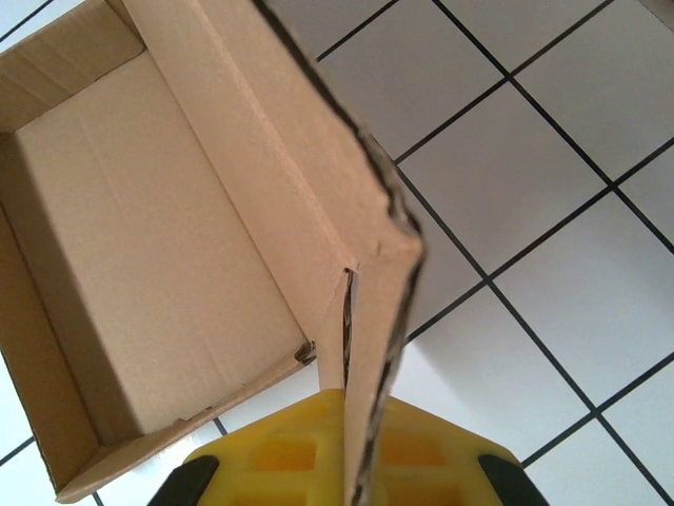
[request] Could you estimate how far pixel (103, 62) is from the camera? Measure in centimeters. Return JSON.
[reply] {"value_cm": 31.8}
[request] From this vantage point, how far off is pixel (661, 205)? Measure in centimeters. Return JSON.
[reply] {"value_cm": 25.8}
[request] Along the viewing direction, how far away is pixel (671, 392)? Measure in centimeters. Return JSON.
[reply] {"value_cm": 24.3}
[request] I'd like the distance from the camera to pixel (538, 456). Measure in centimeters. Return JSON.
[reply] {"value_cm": 24.9}
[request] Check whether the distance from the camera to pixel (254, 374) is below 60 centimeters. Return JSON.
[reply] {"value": true}
